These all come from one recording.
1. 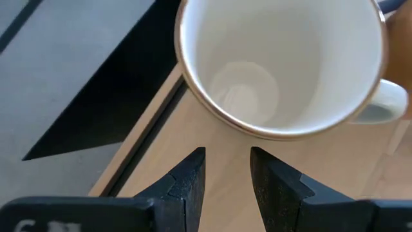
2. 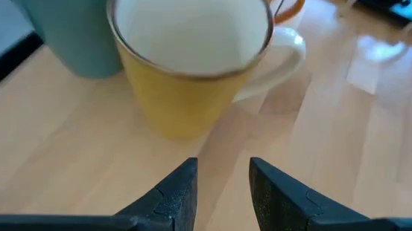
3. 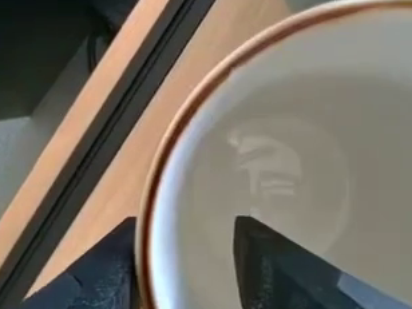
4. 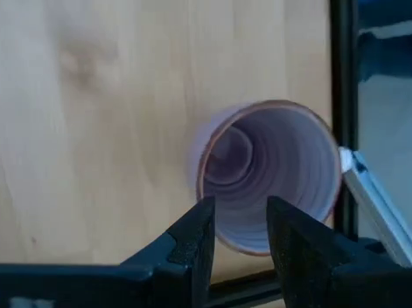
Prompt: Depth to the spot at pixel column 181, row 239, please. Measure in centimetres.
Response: 6.9 cm.

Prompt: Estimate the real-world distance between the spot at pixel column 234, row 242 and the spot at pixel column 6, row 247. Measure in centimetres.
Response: 18.5 cm.

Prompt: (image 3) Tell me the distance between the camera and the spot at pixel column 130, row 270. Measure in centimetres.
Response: 7.8 cm.

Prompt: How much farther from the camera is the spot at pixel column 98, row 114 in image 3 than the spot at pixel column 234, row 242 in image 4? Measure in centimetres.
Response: 5.5 cm.

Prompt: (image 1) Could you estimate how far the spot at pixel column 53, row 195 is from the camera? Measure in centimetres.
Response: 100.2 cm.

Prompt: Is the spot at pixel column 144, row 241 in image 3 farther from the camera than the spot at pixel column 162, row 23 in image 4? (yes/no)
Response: No.

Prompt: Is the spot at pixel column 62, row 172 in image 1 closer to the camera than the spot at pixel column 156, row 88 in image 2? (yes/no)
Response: No.

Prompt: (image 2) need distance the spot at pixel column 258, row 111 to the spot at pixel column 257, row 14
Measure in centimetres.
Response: 17.6 cm.

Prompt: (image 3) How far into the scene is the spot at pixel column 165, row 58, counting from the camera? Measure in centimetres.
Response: 19.6 cm.

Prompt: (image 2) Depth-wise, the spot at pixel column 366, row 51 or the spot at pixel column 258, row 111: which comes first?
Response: The spot at pixel column 258, row 111.

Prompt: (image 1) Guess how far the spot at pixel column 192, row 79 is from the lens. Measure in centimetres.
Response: 8.9 cm.

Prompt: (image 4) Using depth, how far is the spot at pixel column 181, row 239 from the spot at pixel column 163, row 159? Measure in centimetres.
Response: 17.7 cm.

